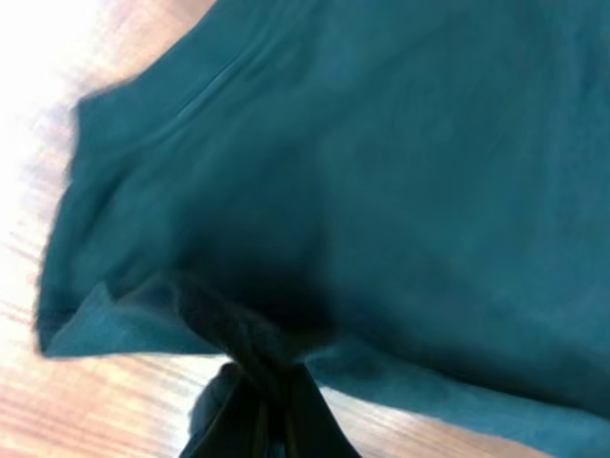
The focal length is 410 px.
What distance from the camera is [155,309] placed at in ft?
0.562

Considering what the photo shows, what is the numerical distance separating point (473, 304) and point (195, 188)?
0.184 meters

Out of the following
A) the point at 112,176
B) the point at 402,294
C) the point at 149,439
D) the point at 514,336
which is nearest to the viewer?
the point at 112,176

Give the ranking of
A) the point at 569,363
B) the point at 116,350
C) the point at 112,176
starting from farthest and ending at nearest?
the point at 569,363 → the point at 116,350 → the point at 112,176

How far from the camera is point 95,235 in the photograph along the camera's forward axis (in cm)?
15.6

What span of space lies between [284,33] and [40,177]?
108 mm

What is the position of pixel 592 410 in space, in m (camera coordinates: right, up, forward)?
(0.245, -0.155, 0.364)

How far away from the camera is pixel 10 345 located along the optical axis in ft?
0.510

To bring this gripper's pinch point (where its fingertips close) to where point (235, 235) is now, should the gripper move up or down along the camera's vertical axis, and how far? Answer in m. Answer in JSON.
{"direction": "up", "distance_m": 0.031}

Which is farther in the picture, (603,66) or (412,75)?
(603,66)

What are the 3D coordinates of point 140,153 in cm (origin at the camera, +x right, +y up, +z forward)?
(-6.3, 2.9, 15.4)

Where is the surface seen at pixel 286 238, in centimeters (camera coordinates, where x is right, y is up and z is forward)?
(-0.9, -0.4, 19.4)

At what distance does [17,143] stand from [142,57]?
0.175ft

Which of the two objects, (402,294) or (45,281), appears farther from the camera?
(402,294)

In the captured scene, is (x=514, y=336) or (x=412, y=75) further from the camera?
(x=514, y=336)

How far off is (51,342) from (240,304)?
8.1cm

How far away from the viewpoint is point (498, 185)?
24.0 cm

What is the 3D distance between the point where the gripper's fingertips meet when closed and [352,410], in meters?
0.170

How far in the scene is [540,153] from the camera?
9.70 inches

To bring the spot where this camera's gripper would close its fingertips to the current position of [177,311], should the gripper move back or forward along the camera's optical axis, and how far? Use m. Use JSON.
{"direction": "forward", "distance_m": 0.082}

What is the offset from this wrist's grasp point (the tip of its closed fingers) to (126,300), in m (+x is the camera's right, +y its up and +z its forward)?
(-0.067, 0.004, 0.071)

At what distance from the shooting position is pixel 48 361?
16.4cm

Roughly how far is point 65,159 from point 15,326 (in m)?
0.069

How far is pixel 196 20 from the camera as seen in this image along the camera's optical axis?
0.495 feet

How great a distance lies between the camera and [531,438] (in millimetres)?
323

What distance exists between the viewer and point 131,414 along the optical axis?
0.611 ft

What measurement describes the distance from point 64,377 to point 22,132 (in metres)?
0.101
